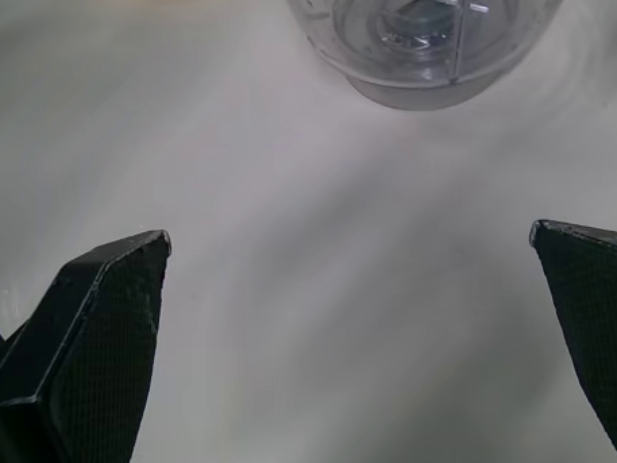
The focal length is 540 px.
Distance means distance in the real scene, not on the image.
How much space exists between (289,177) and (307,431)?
0.096 meters

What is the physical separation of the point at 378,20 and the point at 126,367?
0.682 feet

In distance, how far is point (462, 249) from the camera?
0.602 ft

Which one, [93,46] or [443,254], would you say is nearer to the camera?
[443,254]

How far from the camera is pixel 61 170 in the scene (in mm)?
238

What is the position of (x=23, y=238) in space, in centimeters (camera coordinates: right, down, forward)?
(-12.3, 0.3, 22.6)

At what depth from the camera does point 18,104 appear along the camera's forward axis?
0.863 feet

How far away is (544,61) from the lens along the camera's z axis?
215 mm

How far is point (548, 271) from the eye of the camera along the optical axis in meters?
0.099

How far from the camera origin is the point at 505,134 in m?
0.203

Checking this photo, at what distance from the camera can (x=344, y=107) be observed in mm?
224

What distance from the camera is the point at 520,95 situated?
8.28 inches

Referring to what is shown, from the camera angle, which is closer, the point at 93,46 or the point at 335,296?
the point at 335,296

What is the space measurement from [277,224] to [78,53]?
0.156m

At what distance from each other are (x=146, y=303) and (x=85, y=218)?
0.494 feet

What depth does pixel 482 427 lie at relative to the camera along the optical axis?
151 mm

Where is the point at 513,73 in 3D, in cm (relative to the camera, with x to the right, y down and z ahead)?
(8.3, -6.4, 21.5)

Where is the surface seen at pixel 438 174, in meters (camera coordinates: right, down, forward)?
(0.049, -0.021, 0.201)

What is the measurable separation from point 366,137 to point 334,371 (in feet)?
0.310

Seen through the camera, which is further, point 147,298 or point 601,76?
point 601,76

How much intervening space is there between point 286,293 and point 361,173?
56 mm

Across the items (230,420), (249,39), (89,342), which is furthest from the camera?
(249,39)

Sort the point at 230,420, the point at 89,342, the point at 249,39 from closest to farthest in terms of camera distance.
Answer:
1. the point at 89,342
2. the point at 230,420
3. the point at 249,39
